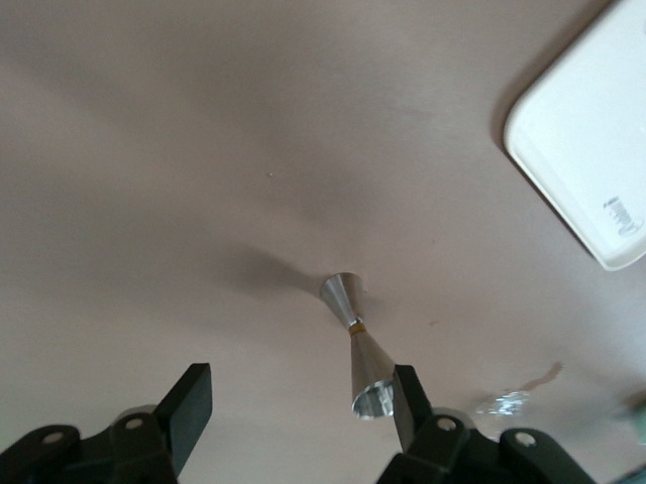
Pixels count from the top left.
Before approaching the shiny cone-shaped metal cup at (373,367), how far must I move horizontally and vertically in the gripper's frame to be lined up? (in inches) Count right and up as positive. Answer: [1.8, -1.4]
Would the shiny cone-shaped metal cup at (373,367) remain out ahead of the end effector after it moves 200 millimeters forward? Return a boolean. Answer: false
